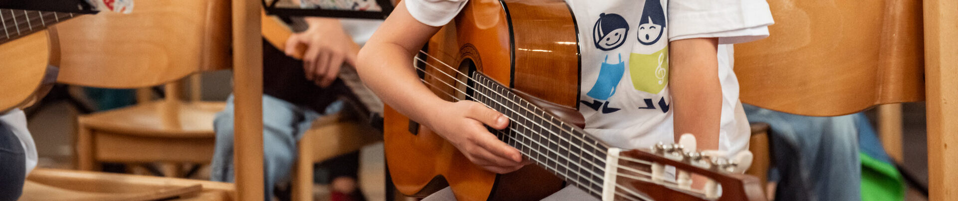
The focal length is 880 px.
the wooden chair seat at (149, 135) observed depth: 2.04m
